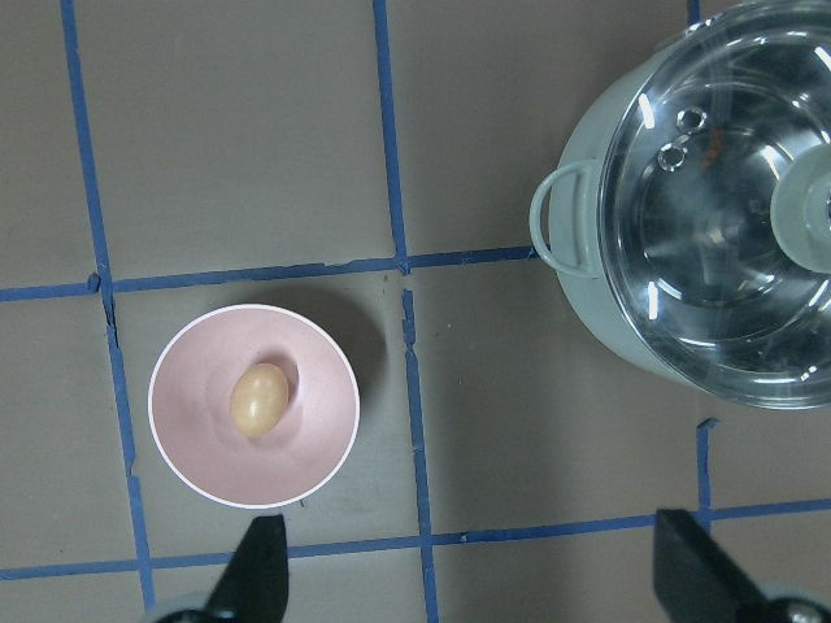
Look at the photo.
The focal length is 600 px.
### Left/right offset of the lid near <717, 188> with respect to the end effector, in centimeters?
right by 20.2 cm

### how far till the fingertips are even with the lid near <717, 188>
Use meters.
roughly 0.293 m

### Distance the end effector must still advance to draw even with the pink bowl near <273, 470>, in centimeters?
roughly 29.9 cm

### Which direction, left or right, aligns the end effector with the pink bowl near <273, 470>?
left

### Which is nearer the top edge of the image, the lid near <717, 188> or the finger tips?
the lid near <717, 188>

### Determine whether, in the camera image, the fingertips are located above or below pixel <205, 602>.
above

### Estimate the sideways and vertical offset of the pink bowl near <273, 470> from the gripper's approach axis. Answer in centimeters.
left by 12.8 cm, then down by 9.9 cm

